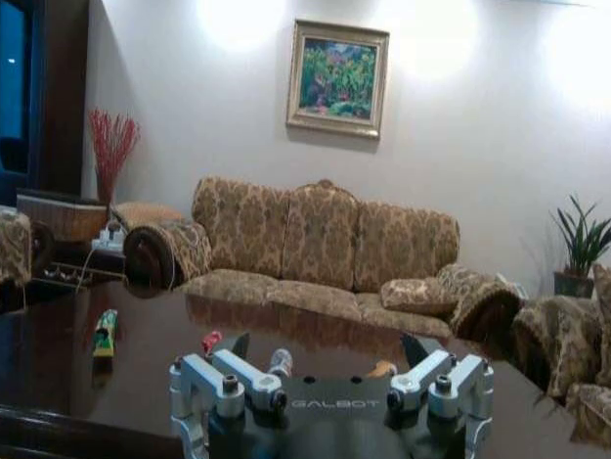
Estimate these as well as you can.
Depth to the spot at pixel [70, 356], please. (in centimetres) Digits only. 81
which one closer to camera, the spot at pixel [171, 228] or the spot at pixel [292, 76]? spot at pixel [171, 228]
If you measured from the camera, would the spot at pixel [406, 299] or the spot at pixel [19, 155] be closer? spot at pixel [406, 299]
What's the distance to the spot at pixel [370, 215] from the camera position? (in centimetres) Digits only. 242
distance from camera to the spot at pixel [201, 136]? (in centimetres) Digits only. 277
